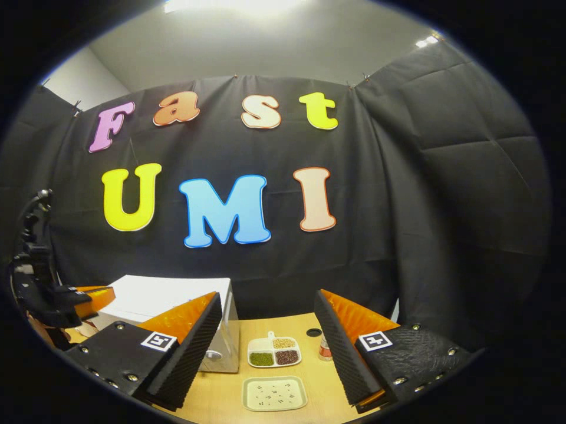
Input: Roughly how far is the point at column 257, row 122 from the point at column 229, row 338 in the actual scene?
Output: 89.1 cm.
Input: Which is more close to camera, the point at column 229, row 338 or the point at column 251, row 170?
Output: The point at column 229, row 338.
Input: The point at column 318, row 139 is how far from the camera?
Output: 79.2 cm.
